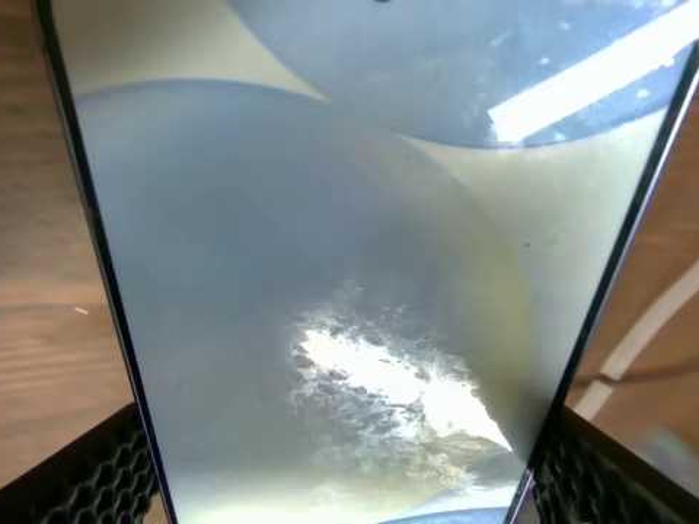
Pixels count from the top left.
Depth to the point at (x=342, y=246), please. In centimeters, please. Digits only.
6.9
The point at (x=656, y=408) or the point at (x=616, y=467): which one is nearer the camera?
point at (x=616, y=467)
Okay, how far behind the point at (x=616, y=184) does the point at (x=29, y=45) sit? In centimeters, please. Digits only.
5.1
